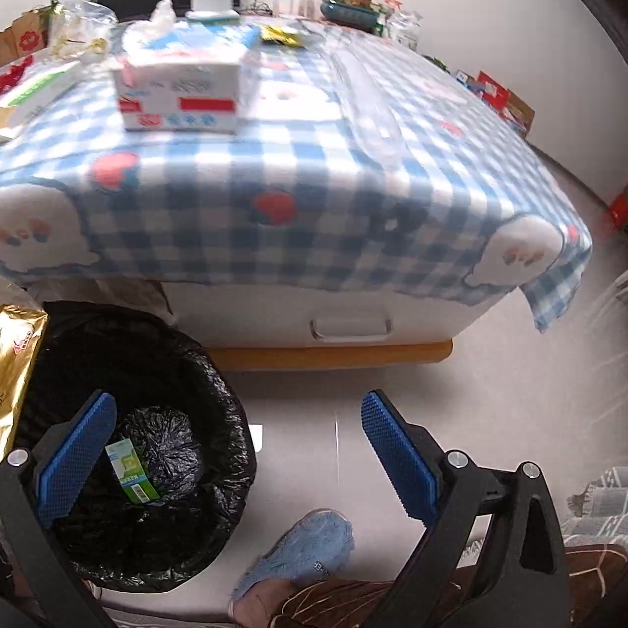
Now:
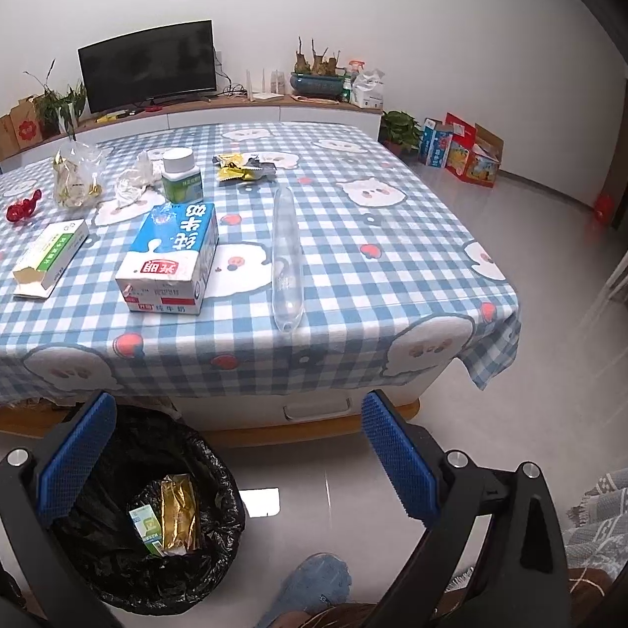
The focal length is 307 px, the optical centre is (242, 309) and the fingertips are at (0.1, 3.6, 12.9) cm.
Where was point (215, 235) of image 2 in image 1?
[256, 71]
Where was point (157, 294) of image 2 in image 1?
[176, 92]
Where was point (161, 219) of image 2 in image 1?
[187, 32]
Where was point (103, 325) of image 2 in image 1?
[80, 150]
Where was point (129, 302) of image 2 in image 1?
[126, 113]
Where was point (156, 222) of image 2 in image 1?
[179, 34]
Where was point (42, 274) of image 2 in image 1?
[11, 110]
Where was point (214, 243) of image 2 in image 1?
[255, 76]
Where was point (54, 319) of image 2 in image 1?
[13, 157]
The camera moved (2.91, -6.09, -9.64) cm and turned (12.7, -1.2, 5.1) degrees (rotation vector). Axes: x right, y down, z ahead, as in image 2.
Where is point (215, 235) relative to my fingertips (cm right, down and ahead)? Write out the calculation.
Match in image 1: (256, 71)
Lens distortion: too large to triangulate
Estimated depth ≈ 29.4 cm
Right of the camera ≈ -2.7 cm
Down from the camera ≈ -7.2 cm
From the fingertips = (right, down, depth) − fingertips = (-2.7, -7.2, 29.4) − (0.1, 3.6, 12.9) = (-2.8, -10.8, 16.5) cm
Between the fingers? no
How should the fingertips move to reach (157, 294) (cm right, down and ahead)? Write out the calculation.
Match in image 1: (176, 92)
Lens distortion: too large to triangulate
Estimated depth ≈ 23.3 cm
Right of the camera ≈ -6.6 cm
Down from the camera ≈ -1.1 cm
From the fingertips = (right, down, depth) − fingertips = (-6.6, -1.1, 23.3) − (0.1, 3.6, 12.9) = (-6.7, -4.7, 10.4) cm
Between the fingers? no
